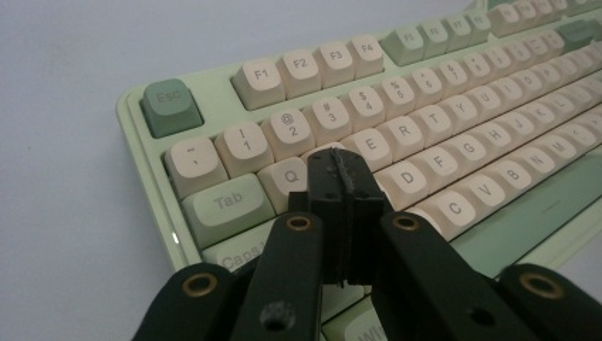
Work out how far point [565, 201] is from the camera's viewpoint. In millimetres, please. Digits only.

129

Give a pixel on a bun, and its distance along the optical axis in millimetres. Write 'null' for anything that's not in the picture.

null

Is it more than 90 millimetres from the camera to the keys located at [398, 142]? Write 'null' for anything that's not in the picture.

yes

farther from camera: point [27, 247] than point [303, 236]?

yes

